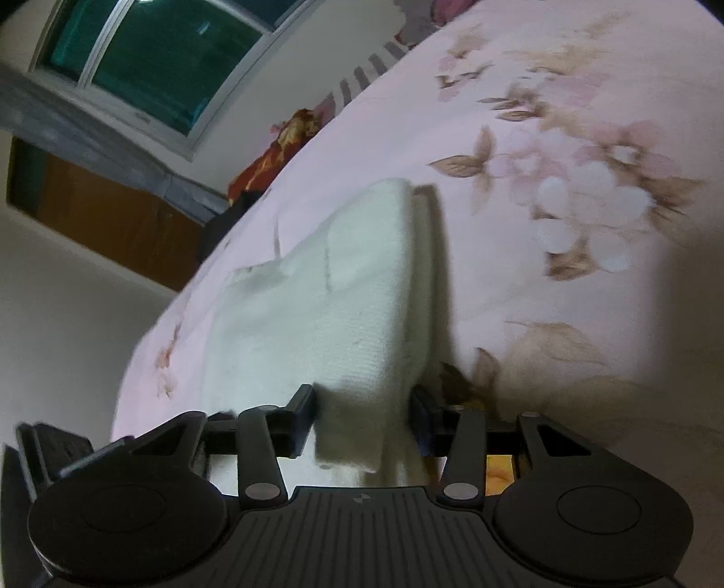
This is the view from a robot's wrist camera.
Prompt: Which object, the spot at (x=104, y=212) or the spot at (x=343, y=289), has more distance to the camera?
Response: The spot at (x=104, y=212)

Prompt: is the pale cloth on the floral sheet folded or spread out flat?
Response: it's folded up.

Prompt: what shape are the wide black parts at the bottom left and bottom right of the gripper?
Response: round, like flat discs

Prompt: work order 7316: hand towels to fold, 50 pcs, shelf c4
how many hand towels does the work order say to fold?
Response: the work order says to fold 50 pcs.

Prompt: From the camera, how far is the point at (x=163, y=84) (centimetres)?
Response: 133.4 cm

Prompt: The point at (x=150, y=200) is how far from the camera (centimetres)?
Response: 184.7 cm

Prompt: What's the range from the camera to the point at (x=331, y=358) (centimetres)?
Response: 13.9 cm

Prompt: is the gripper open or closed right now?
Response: it's partly open, with pale cloth between its two fingers.

